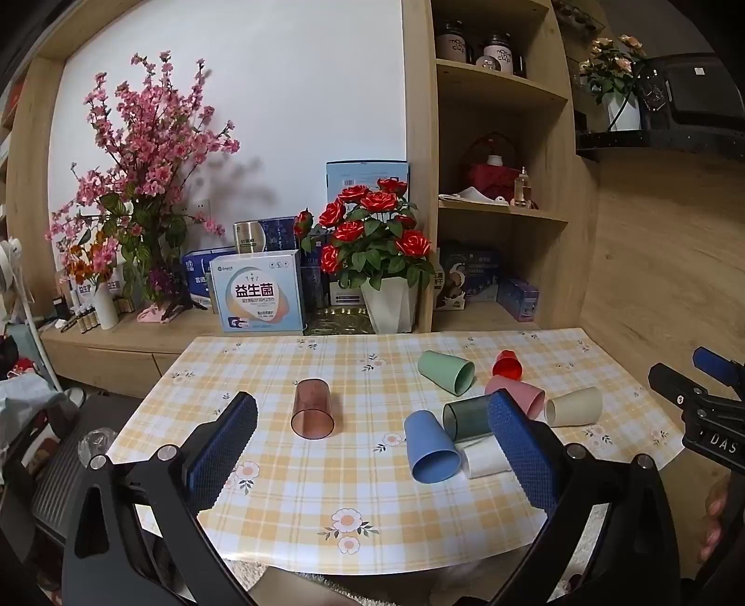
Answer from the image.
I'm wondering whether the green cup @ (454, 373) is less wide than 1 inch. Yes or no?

No.

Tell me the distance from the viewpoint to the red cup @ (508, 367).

It's about 22 inches away.

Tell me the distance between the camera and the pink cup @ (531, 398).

Roughly 16 inches.

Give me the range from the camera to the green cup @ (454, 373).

The green cup @ (454, 373) sits about 20 inches away.

